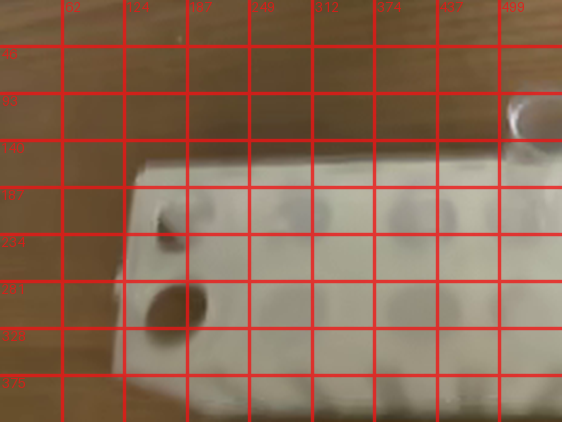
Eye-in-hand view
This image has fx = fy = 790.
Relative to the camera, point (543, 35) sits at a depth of 0.310 meters.
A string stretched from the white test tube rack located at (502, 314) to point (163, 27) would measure 0.218 meters.
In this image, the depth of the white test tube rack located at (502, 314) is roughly 0.188 meters.
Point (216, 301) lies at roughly 0.202 meters from the camera.
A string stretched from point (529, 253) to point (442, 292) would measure 0.023 meters.
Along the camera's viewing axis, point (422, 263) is 0.194 meters out.
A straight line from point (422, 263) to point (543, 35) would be 0.160 meters long.
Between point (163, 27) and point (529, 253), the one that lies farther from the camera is point (163, 27).
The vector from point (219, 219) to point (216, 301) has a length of 0.021 meters.
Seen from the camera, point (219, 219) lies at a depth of 0.208 meters.
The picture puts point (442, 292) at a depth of 0.192 meters.
